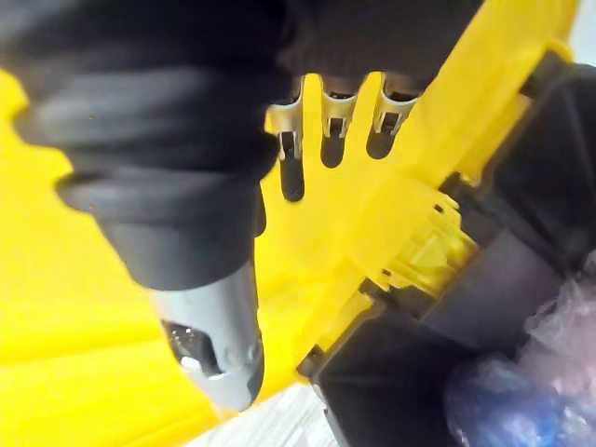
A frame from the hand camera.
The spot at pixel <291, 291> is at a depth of 24.0 centimeters.
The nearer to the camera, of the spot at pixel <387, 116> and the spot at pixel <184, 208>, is the spot at pixel <184, 208>.
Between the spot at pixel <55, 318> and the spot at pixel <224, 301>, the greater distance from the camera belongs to the spot at pixel <55, 318>.
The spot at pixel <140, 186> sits 4.6 centimeters from the camera.
